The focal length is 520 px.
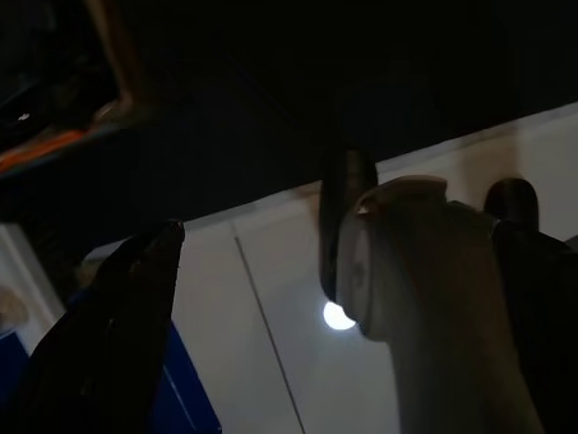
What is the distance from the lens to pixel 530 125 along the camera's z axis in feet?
2.072

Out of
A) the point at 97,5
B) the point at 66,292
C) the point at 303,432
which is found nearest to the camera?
the point at 97,5

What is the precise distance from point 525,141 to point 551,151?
38 mm

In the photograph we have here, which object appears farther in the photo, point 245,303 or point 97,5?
point 245,303

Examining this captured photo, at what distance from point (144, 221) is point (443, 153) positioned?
38.0cm

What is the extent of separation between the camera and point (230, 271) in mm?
671

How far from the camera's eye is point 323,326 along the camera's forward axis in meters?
0.688

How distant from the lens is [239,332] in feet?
2.253

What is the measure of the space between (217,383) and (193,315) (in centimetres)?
9.8

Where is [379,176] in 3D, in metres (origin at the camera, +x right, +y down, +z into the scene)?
(0.113, -0.050, 0.643)

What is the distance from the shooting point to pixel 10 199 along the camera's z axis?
0.643 meters

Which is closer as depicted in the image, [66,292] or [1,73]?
[1,73]

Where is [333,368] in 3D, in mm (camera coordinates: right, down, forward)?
(60, 200, 701)

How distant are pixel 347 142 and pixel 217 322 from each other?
285 millimetres

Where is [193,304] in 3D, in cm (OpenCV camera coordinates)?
(-12.2, 11.1, 67.9)

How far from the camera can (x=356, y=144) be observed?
633 mm

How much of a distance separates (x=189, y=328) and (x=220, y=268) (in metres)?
0.090

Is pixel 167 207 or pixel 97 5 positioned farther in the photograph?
pixel 167 207

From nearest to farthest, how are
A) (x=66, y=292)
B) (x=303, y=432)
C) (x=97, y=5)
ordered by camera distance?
(x=97, y=5), (x=66, y=292), (x=303, y=432)

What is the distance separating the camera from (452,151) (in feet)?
2.090

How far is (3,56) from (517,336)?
1.665 feet

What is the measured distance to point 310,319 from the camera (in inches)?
27.01

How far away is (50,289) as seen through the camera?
608 millimetres
